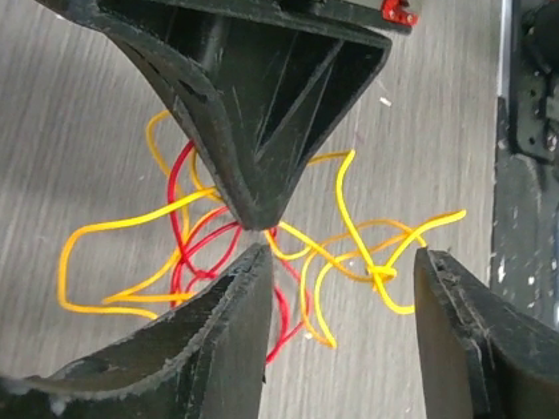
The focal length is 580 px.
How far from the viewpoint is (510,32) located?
43.4cm

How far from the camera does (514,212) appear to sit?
0.40 metres

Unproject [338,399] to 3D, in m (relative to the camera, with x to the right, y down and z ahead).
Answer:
(0.034, 0.106, 0.324)

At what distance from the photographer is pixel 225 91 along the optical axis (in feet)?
0.48

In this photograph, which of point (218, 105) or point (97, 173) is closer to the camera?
point (218, 105)

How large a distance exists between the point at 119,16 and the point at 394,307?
0.27m

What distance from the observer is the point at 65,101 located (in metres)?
0.30

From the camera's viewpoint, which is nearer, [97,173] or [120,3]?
[120,3]

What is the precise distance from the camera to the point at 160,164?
311 millimetres

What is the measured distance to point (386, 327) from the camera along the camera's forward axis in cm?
34.4

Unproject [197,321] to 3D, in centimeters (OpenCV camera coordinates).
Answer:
(-1.3, 1.8, 9.6)

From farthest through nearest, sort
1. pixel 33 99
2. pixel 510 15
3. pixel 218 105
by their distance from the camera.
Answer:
1. pixel 510 15
2. pixel 33 99
3. pixel 218 105

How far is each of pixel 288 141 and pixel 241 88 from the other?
0.04m

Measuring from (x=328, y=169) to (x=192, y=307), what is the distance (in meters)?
0.25

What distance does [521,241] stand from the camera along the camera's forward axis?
1.303 feet

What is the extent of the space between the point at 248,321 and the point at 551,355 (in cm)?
5.4

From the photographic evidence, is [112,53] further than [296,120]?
Yes

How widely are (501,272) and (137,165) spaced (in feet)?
0.81

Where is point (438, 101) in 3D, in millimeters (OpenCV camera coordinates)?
(112, -76, 392)

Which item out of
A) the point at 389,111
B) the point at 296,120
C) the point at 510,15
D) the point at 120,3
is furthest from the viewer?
the point at 510,15

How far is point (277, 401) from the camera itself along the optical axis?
31.1 cm

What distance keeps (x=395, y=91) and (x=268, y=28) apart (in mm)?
246

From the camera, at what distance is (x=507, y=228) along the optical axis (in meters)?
0.40
